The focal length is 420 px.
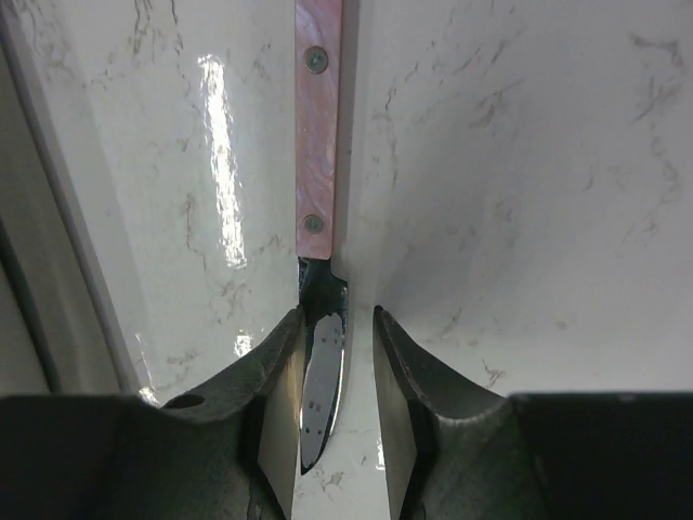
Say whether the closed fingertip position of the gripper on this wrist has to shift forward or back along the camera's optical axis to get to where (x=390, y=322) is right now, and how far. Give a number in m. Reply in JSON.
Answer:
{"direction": "back", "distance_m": 0.020}

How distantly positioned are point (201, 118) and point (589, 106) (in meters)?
0.109

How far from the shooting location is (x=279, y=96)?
12.1 centimetres

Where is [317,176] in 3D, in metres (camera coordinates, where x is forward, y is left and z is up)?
(0.128, 0.008, 0.026)

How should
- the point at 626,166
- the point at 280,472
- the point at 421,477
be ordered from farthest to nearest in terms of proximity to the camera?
the point at 626,166
the point at 280,472
the point at 421,477

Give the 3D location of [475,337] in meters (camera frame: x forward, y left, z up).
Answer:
(0.150, -0.046, -0.027)

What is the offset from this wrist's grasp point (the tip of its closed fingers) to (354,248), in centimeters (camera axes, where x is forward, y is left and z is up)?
(-0.8, -0.5, 2.5)

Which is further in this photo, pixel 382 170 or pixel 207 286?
pixel 207 286

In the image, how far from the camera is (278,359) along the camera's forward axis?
98 millimetres

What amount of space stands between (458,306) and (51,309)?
0.495 ft

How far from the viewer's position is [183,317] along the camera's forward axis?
16.8 cm

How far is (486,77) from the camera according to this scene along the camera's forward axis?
11.0 centimetres

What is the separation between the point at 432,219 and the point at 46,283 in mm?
141

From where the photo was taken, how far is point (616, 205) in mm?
120

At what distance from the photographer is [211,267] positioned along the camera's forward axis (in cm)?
15.4

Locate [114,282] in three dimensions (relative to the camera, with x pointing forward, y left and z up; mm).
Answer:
(165, 90, -8)

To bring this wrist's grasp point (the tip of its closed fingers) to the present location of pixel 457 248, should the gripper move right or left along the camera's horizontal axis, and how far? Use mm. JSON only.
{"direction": "right", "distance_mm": 38}

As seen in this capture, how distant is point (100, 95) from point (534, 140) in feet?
0.425

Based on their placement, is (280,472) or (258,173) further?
(258,173)

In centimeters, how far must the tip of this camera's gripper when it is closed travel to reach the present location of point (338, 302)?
0.6

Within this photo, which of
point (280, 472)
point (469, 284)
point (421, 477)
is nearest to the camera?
point (421, 477)

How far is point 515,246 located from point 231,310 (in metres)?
0.104

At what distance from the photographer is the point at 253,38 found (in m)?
0.114

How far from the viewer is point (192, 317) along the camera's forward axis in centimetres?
16.8

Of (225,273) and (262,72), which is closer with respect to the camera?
(262,72)

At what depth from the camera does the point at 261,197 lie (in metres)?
0.137
